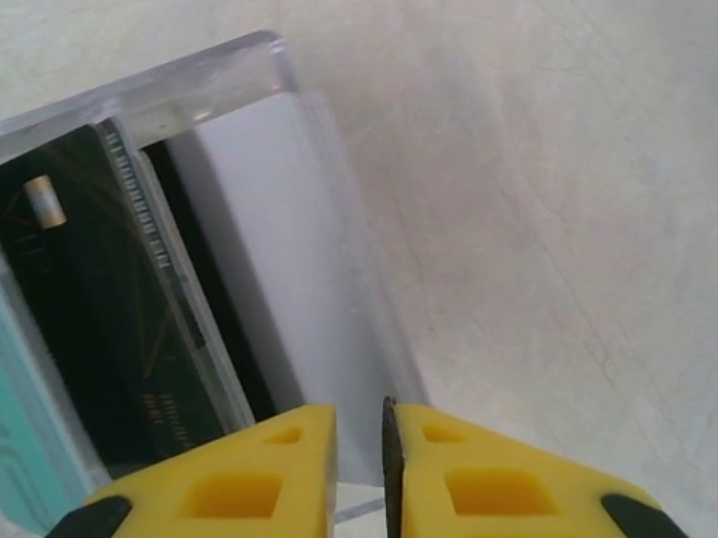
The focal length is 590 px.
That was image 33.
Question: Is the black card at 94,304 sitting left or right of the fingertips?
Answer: left

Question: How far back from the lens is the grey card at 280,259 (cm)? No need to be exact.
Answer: 12 cm

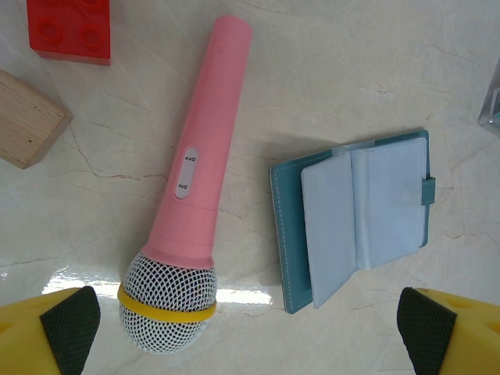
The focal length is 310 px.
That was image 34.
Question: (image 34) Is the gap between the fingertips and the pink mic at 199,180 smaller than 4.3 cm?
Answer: no

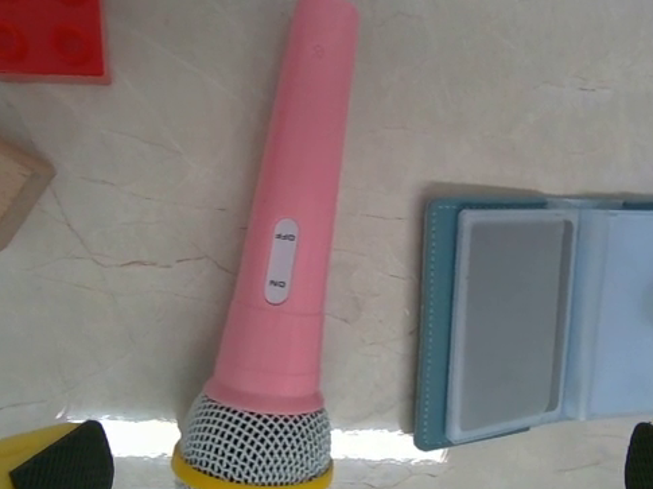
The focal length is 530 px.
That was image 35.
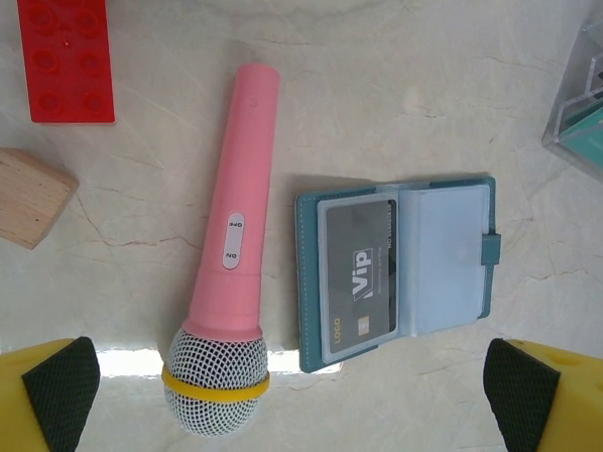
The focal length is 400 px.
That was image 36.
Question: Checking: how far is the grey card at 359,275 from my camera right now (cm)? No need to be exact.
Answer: 23 cm

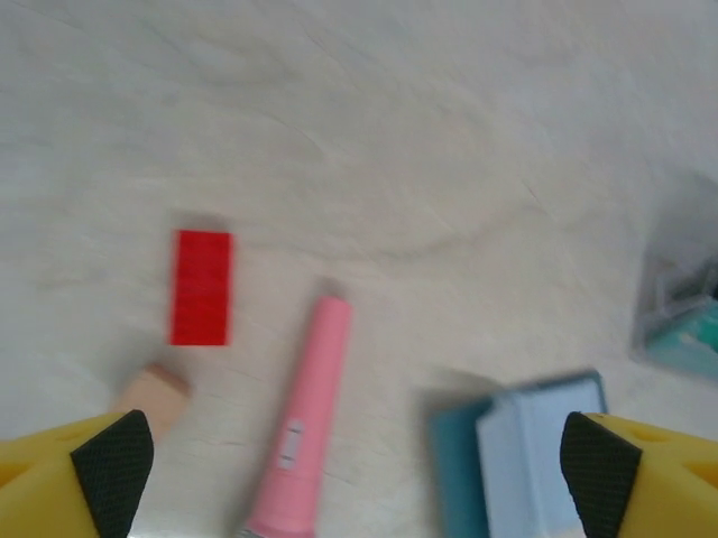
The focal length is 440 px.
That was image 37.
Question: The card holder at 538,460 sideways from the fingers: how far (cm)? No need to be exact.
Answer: right by 13 cm

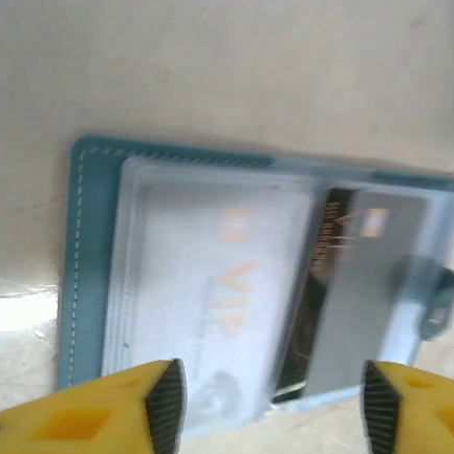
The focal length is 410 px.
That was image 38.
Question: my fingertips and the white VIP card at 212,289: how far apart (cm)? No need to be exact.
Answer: 4 cm

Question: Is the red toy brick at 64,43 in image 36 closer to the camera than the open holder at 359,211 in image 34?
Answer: yes

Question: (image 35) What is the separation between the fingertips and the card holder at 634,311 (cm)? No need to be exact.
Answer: 19 cm

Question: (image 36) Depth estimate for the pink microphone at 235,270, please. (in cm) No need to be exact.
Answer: 18 cm

